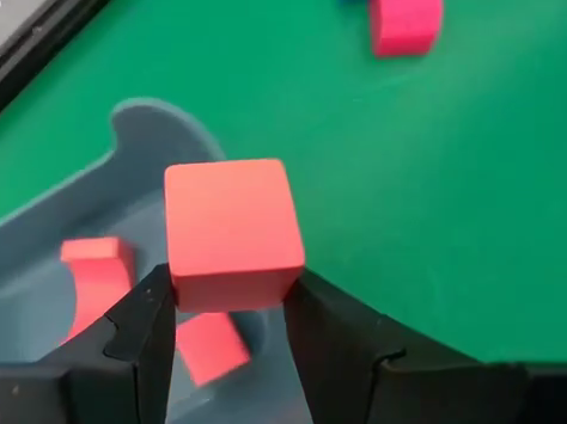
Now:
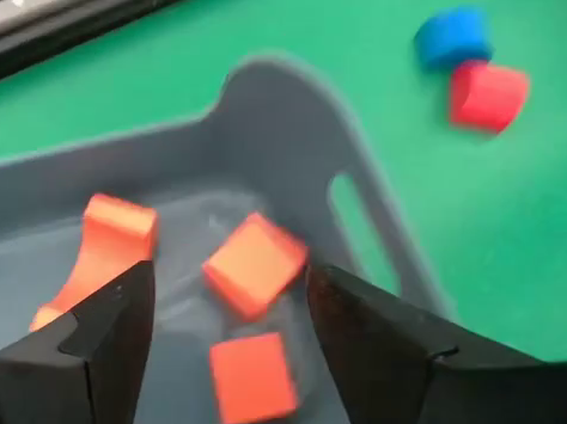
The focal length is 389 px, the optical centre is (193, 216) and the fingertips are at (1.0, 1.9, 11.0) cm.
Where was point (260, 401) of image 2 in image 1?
[218, 363]
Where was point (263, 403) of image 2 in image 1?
[221, 363]
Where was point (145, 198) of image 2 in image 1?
[107, 221]
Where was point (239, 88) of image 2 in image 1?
[125, 129]
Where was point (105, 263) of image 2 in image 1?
[99, 285]
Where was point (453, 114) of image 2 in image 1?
[375, 45]
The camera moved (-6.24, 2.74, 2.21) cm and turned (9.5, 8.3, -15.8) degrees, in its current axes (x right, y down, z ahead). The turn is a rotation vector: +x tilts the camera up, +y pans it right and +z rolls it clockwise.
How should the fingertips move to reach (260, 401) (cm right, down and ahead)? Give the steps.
Same point in image 1: (218, 363)
Lens distortion: small
Without the rotation = (218, 363) rotated by (-9.5, -8.3, 15.8) degrees = (108, 437)
Parallax in x = 108 − 260 = -152 px
Pixels from centre = 108 − 193 = -85 px
Depth = (focal length × move right − pixels from centre × move ahead) ÷ parallax = (389 × (-6.24) − (-85) × 2.21) ÷ (-152) = (-2427.36 − (-187.85)) ÷ (-152) = -2239.51 ÷ (-152) = 14.7 cm
Right of the camera = (x − centre x) × depth ÷ focal length = (260 − 193) × 14.7 ÷ 389 = 2.5 cm
Down from the camera = (y − centre y) × depth ÷ focal length = (401 − 216) × 14.7 ÷ 389 = 7.0 cm
Offset = (right, down, depth) − fingertips = (2.5, 7.0, 14.7) − (1.0, 1.9, 11.0) = (1.5, 5.1, 3.7) cm
Would closing now pinch that exact spot? no
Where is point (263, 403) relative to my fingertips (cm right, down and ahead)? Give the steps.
Same point in image 1: (221, 363)
Lens distortion: small
Without the rotation = (221, 363) rotated by (-9.5, -8.3, 15.8) degrees = (111, 438)
Parallax in x = 111 − 263 = -152 px
Pixels from centre = 111 − 193 = -82 px
Depth = (focal length × move right − pixels from centre × move ahead) ÷ parallax = (389 × (-6.24) − (-82) × 2.21) ÷ (-152) = (-2427.36 − (-181.22)) ÷ (-152) = -2246.14 ÷ (-152) = 14.8 cm
Right of the camera = (x − centre x) × depth ÷ focal length = (263 − 193) × 14.8 ÷ 389 = 2.7 cm
Down from the camera = (y − centre y) × depth ÷ focal length = (403 − 216) × 14.8 ÷ 389 = 7.1 cm
Offset = (right, down, depth) − fingertips = (2.7, 7.1, 14.8) − (1.0, 1.9, 11.0) = (1.7, 5.2, 3.8) cm
Would closing now pinch that exact spot? no
